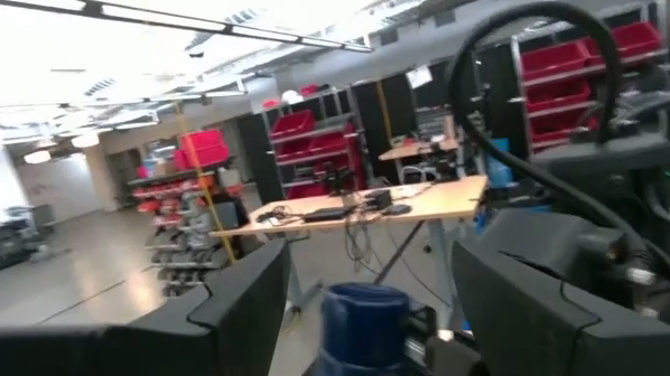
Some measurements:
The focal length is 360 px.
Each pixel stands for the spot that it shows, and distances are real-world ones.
Based on this photo, what's the distance between the point at x=186, y=95 and the point at x=586, y=97? Roughly is fine. About 5.2 m.
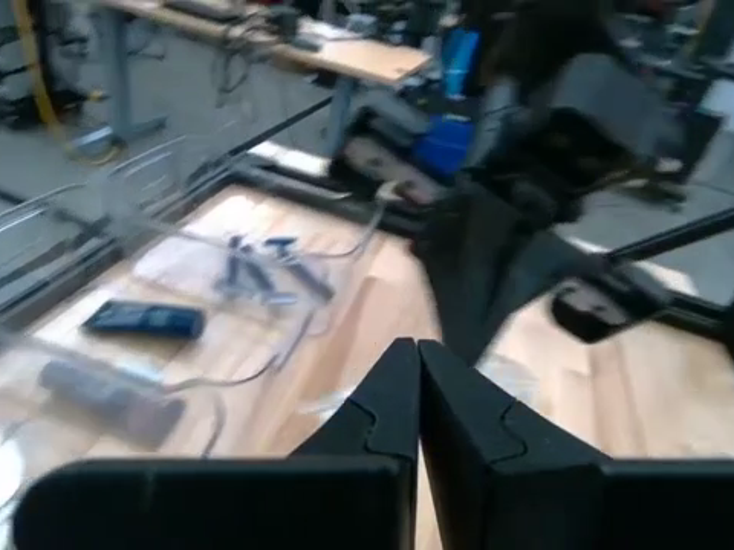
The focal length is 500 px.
Based on this photo, what's the distance between the point at x=655, y=190 and the point at x=92, y=100? Roughly is fine. About 3.9 m.
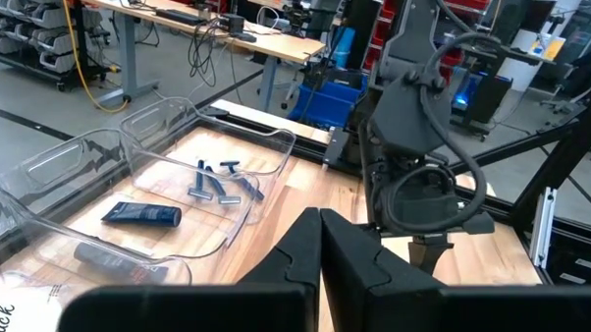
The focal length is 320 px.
Based on this photo, what's the distance between the point at x=356, y=28 and the point at x=69, y=148? Roughly is fine. About 4.2 m.
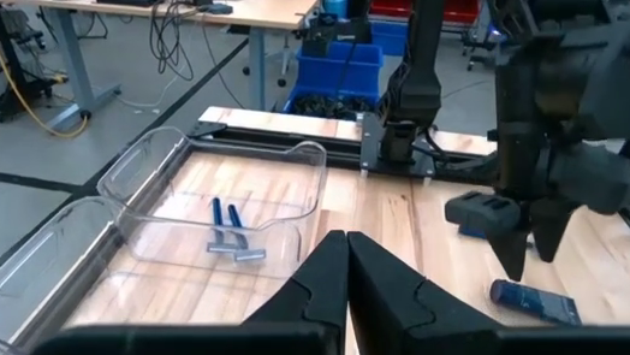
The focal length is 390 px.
Based on this photo, what's the distance between the point at x=241, y=95 and the point at x=186, y=90? Roughly is fine. About 0.4 m.
